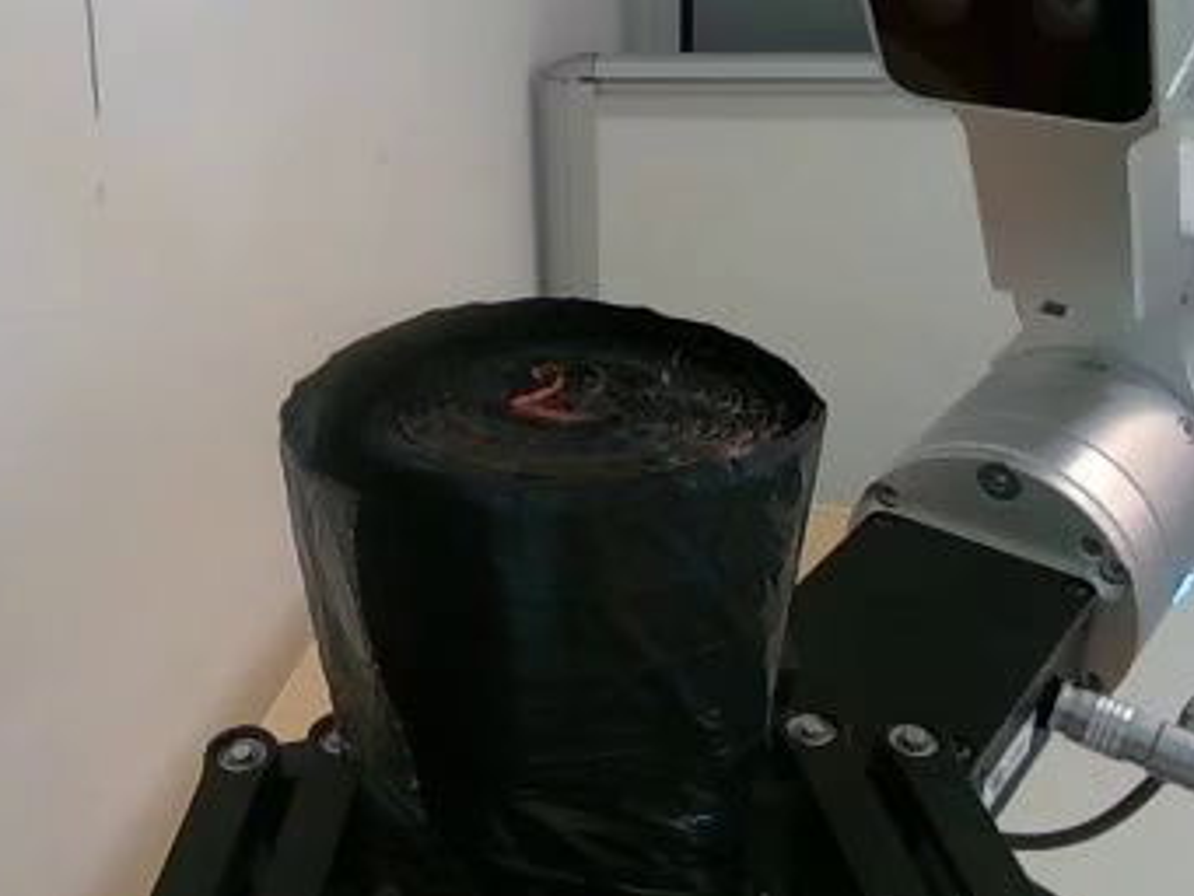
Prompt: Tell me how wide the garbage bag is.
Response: 0.047 m

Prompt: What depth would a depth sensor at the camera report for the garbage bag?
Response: 0.119 m

